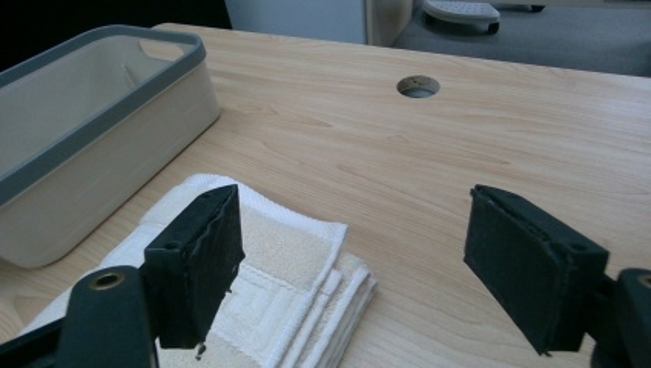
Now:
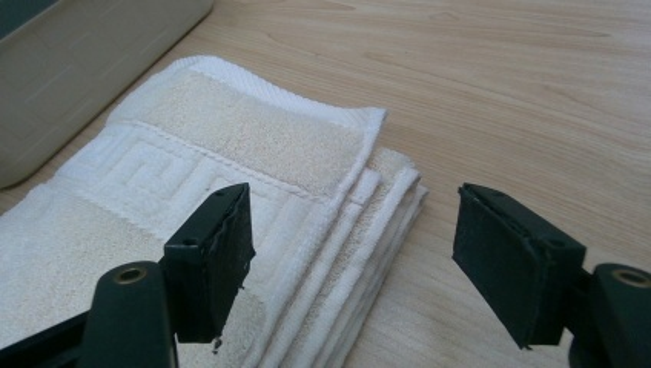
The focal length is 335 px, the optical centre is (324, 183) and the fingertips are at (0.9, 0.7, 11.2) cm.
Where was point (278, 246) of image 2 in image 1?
[271, 325]
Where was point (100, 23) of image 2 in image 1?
[136, 138]
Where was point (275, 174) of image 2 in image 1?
[270, 271]
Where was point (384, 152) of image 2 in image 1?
[346, 256]
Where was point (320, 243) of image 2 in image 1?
[300, 322]
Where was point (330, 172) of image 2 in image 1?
[308, 272]
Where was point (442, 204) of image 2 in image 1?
[389, 291]
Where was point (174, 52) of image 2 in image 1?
[187, 153]
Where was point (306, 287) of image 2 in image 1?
[289, 354]
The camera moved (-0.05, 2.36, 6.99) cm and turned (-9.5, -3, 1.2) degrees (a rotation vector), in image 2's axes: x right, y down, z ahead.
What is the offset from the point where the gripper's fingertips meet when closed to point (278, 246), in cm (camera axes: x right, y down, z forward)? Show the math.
Match in image 1: (271, 325)
Lens distortion: small
Corrected for the turn = (271, 325) rotated by (9.5, 3, -1.2) degrees = (293, 263)
Disparity in y = 263 - 246 = 17 px
Pixels from centre = 263 - 183 = 80 px
Depth = (focal length * move down - pixels from centre * move ahead) / disparity = (335 * 2.36 - 80 * 6.99) / 17 = (790.6 - 559.2) / 17 = 231.4 / 17 = 13.6 cm
Right of the camera = (x - centre x) * depth / focal length = (278 - 324) * 13.6 / 335 = -1.9 cm
Down from the camera = (y - centre y) * depth / focal length = (246 - 183) * 13.6 / 335 = 2.6 cm
From the fingertips = (right, down, depth) - fingertips = (-1.9, 2.6, 13.6) - (0.9, 0.7, 11.2) = (-2.8, 1.9, 2.4) cm
Between the fingers? no
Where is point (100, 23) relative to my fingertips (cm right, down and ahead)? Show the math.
Match in image 1: (136, 138)
Lens distortion: small
Corrected for the turn = (136, 138) rotated by (9.5, 3, -1.2) degrees = (151, 86)
Disparity in y = 86 - 23 = 63 px
Pixels from centre = 86 - 183 = -97 px
Depth = (focal length * move down - pixels from centre * move ahead) / disparity = (335 * 2.36 - (-97) * 6.99) / 63 = (790.6 - (-678.03)) / 63 = 1468.63 / 63 = 23.3 cm
Right of the camera ≈ -15.8 cm
Down from the camera ≈ -11.3 cm
From the fingertips = (right, down, depth) - fingertips = (-15.8, -11.3, 23.3) - (0.9, 0.7, 11.2) = (-16.7, -12.0, 12.1) cm
Between the fingers? no
